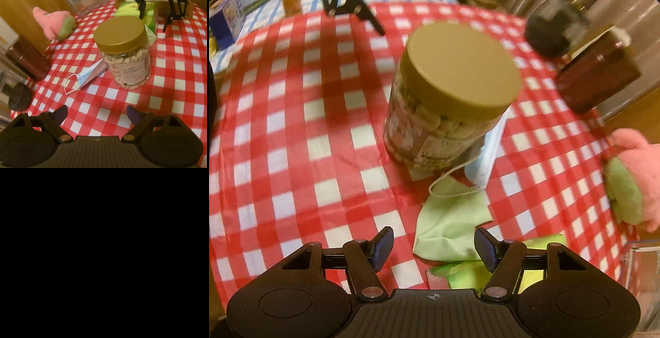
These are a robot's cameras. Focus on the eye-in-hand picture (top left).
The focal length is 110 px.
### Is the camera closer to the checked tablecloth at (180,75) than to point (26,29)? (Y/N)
Y.

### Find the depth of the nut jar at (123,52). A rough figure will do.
That's 16 centimeters.

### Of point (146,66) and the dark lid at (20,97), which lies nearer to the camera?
Point (146,66) is closer to the camera.

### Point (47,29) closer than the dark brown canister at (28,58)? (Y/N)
N.

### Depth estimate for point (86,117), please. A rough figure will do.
The camera is 26 centimeters from point (86,117).

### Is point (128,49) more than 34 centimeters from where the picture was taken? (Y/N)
N.

